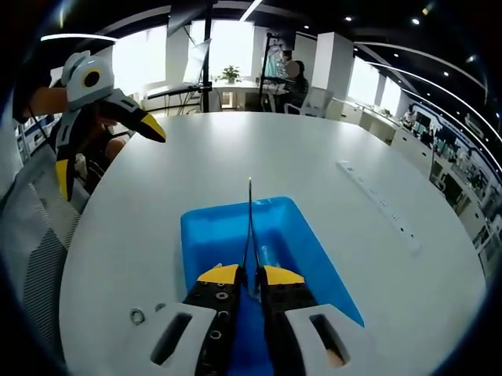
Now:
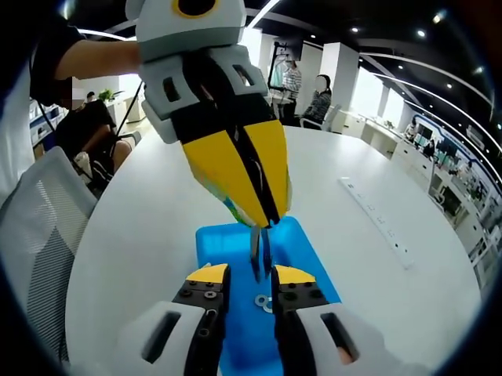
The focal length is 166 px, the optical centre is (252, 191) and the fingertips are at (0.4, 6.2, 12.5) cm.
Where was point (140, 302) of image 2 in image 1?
[130, 291]
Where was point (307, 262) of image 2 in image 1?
[306, 246]
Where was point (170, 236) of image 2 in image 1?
[161, 223]
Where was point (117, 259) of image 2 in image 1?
[108, 249]
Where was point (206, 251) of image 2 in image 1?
[193, 235]
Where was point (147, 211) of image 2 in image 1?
[137, 199]
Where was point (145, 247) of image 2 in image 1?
[135, 235]
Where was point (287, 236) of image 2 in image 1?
[283, 218]
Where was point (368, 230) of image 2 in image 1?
[370, 214]
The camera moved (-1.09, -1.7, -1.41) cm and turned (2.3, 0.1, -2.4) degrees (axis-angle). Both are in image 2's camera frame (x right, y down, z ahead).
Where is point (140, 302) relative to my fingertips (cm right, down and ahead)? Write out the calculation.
Same point in image 1: (130, 291)
Lens distortion: too large to triangulate
Depth ≈ 12.7 cm
Right of the camera ≈ -13.0 cm
Down from the camera ≈ 12.9 cm
From the fingertips = (right, down, depth) - fingertips = (-13.0, 12.9, 12.7) - (0.4, 6.2, 12.5) = (-13.4, 6.7, 0.2) cm
Is that point where the fingertips would close? no
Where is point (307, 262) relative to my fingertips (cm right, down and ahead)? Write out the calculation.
Same point in image 1: (306, 246)
Lens distortion: small
Corrected for the turn = (306, 246) rotated by (-2.3, -0.1, 2.4) degrees = (304, 256)
Disparity in y = 256 - 262 = -6 px, too small to triangulate
Depth ≈ 16.9 cm
Right of the camera ≈ 6.3 cm
Down from the camera ≈ 8.1 cm
From the fingertips = (right, down, depth) - fingertips = (6.3, 8.1, 16.9) - (0.4, 6.2, 12.5) = (5.9, 1.9, 4.4) cm
Is that point where the fingertips would close? no
